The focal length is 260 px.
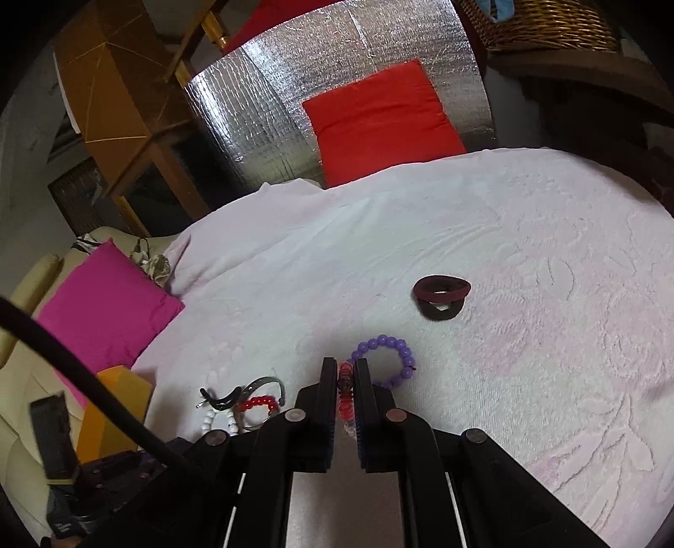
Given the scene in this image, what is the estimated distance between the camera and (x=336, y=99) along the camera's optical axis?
0.634 m

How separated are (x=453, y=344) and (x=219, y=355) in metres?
0.282

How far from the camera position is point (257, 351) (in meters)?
0.288

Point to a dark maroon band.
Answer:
[440,295]

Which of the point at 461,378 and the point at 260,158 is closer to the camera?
the point at 461,378

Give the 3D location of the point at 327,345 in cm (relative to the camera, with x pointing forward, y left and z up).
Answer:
(25.0, 1.3, -4.8)

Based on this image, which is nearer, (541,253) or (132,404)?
(541,253)

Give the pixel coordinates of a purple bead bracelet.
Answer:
(386, 358)

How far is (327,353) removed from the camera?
0.243 m

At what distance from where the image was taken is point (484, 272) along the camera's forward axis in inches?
8.99

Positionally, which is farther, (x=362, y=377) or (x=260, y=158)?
(x=260, y=158)

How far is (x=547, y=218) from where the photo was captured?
24.0cm

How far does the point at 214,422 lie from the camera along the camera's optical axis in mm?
235

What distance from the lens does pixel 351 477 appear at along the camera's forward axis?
150 millimetres

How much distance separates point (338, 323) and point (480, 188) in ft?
1.022

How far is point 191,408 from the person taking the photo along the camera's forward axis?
26.1 cm

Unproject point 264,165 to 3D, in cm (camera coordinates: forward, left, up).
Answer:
(88.4, 29.8, 50.9)

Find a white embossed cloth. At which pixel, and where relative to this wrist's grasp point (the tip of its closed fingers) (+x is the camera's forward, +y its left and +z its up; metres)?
[527,274], offset (0.074, -0.179, 0.057)

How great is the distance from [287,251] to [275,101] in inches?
26.13

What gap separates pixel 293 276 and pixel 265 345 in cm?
11.7
